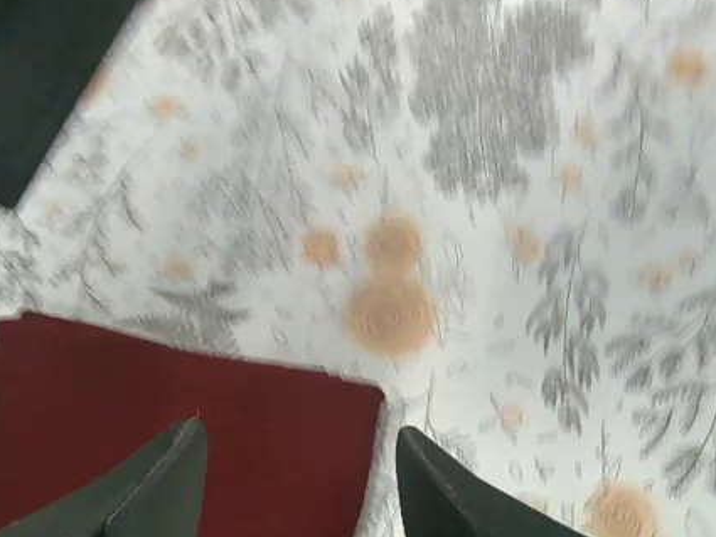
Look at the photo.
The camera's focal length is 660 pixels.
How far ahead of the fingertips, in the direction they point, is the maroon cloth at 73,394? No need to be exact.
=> 0.12m
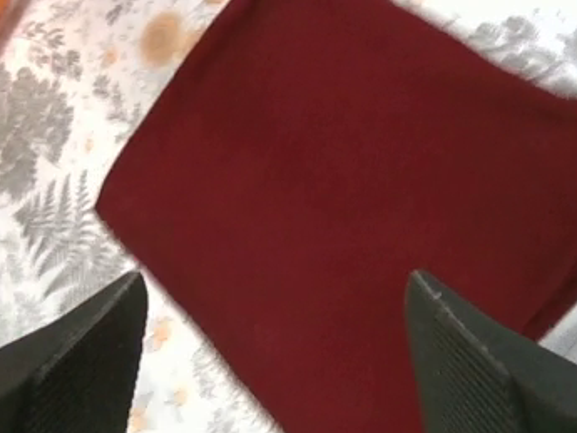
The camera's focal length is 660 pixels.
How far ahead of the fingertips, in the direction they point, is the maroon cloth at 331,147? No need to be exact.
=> 0.16m
